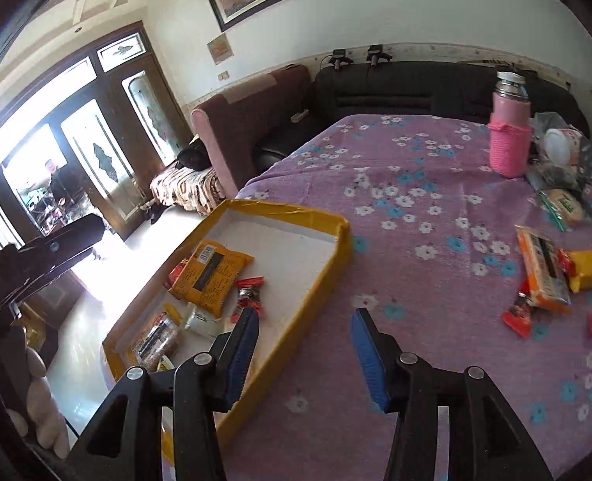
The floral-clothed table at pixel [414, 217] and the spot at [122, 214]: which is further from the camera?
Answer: The spot at [122, 214] is deeper.
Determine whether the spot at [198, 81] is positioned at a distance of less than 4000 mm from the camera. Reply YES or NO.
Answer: YES
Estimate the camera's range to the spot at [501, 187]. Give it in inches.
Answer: It's roughly 10.5 in from the lens.
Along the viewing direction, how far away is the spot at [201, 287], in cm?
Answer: Approximately 27.3 cm.
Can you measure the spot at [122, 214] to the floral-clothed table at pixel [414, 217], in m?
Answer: About 3.223 m, straight-line.
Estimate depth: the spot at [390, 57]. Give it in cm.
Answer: Roughly 113.1 cm.
